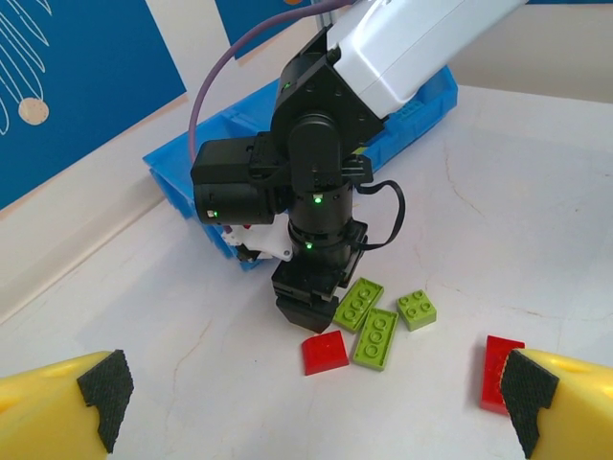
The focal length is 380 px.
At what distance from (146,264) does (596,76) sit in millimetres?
787

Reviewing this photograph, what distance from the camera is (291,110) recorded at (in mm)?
238

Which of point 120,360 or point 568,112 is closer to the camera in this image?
point 120,360

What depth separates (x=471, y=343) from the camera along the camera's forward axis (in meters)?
0.375

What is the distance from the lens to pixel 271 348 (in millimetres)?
422

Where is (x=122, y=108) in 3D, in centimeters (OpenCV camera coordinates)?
(-29.7, -19.4, 60.1)

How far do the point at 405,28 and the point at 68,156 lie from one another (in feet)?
1.800

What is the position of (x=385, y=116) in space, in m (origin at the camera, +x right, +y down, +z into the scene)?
(0.051, -0.073, 0.242)

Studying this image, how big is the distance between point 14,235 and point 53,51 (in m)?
0.267

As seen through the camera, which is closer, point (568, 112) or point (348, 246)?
point (348, 246)

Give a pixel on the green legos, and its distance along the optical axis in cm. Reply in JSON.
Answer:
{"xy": [376, 338], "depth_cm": 39.6}

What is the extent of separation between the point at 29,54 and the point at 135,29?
0.507 ft

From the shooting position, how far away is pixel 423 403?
1.136ft

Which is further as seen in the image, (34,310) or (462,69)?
(462,69)

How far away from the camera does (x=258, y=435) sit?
360 mm

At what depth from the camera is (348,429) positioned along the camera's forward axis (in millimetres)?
345

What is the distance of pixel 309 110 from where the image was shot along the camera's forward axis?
0.776ft

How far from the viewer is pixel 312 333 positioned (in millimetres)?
422

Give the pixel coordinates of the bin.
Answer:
[183, 181]
